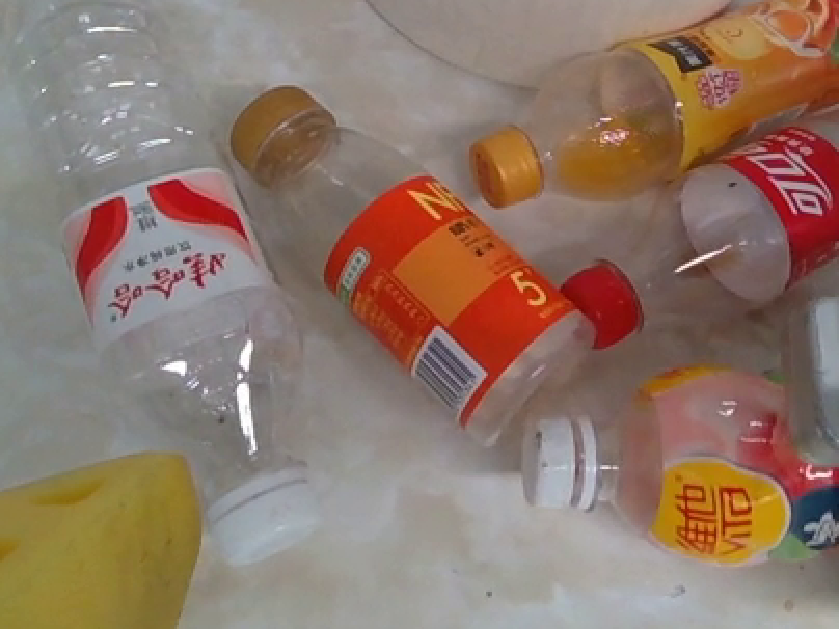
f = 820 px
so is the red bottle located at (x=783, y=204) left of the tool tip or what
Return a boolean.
false
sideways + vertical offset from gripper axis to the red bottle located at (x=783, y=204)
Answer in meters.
0.101m to the right; 0.068m down
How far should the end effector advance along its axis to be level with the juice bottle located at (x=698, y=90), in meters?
0.257m
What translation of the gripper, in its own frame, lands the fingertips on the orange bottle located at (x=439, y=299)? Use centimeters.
2.8cm to the left; 7.8cm down; 16.2cm forward
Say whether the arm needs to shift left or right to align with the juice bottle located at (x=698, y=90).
right
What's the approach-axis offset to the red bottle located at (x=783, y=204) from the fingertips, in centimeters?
21.5cm
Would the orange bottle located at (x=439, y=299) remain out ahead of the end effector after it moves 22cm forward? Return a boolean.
false
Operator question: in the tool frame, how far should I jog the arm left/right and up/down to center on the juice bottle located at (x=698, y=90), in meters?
0.072m to the right; 0.036m down
